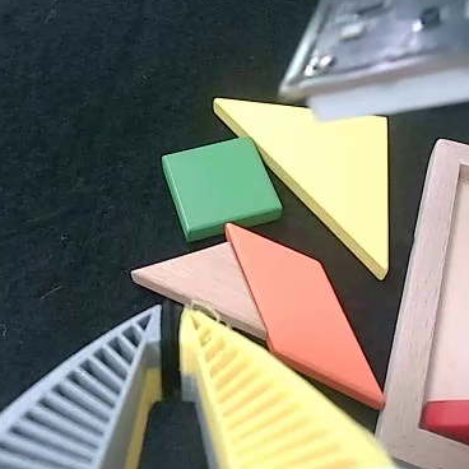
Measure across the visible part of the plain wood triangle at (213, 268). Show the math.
True size ≈ 2.3 cm
Opposite edges: (198, 303), (225, 242)
Apparent size = √((225 − 198)² + (303 − 242)²) = 67 px
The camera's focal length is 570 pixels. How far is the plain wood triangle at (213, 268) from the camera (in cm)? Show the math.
Distance from the camera = focal length × true size ÷ apparent size = 570 × 2.3 ÷ 67 = 19.6 cm
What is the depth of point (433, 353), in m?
0.17
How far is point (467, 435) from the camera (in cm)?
15.3
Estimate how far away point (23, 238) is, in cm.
19.8
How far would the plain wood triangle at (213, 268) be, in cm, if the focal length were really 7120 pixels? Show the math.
Distance from the camera = focal length × true size ÷ apparent size = 7120 × 2.3 ÷ 67 = 244.4 cm
